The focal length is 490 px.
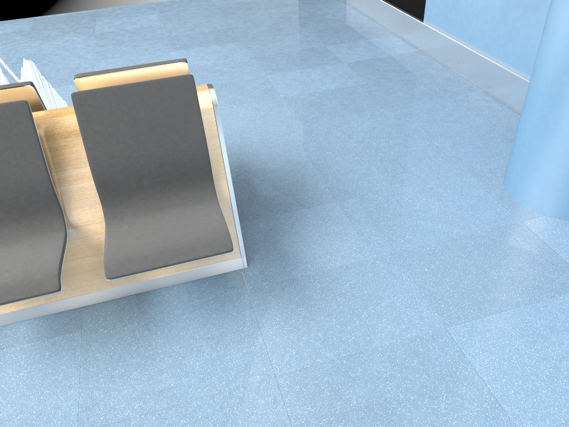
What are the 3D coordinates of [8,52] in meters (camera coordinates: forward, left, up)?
(5.18, 2.90, 1.69)

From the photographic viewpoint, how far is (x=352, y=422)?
1.75 meters

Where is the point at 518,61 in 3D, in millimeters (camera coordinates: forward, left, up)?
(3469, -1649, 1066)

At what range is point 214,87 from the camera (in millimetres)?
4183

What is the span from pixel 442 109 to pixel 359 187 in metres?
1.20

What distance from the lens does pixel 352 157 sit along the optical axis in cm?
317

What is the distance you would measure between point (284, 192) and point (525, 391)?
1.61 m

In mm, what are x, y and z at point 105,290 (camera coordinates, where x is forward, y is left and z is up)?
(2256, 820, -352)

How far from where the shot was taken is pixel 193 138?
2104 millimetres

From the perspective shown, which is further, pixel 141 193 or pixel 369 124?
pixel 369 124

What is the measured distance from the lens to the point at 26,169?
1974mm

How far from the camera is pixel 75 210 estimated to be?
213 centimetres

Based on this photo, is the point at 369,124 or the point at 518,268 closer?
the point at 518,268

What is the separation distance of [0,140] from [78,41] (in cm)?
393

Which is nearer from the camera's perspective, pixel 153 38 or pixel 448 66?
pixel 448 66

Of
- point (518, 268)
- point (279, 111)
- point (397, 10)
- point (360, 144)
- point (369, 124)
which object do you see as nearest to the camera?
point (518, 268)

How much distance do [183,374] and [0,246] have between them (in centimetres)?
92

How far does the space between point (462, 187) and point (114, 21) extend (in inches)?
189

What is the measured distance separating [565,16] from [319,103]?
1.93m

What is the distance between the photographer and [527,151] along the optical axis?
2550 millimetres

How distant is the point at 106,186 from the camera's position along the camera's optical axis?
2.08 metres

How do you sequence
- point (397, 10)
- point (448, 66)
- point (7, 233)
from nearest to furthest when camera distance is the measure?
point (7, 233), point (448, 66), point (397, 10)

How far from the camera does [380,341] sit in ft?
6.61
